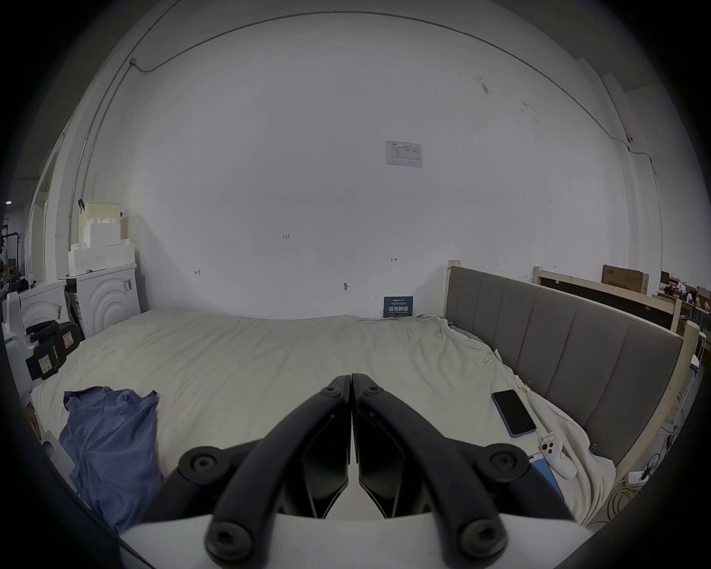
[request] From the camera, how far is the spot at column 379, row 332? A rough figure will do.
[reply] 95 cm
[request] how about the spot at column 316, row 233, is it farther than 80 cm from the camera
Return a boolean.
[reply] True
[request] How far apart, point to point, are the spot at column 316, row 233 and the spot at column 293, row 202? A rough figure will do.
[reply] 23 cm
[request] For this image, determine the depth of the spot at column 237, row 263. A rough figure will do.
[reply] 113 cm
